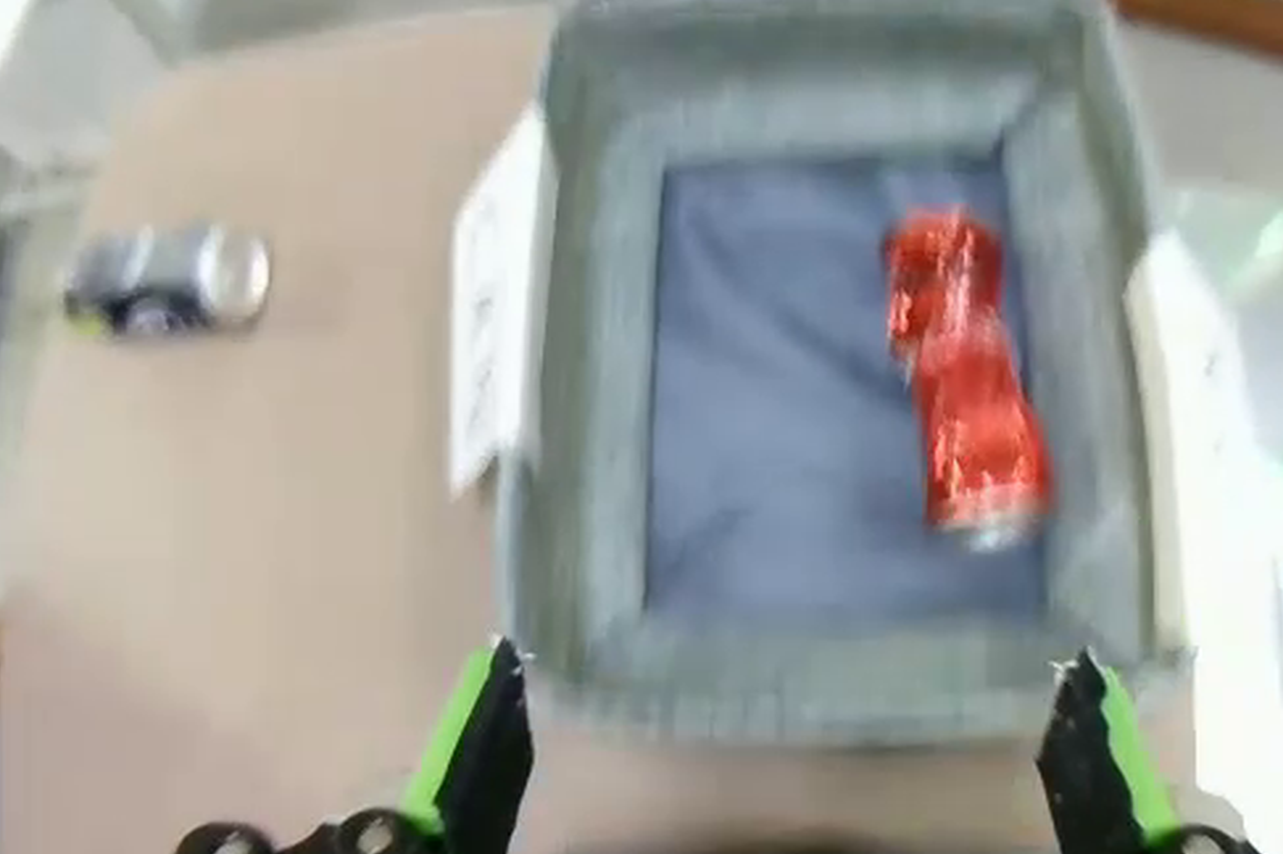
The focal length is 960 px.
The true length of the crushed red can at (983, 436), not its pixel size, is five inches.
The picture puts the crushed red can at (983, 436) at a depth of thirteen inches.
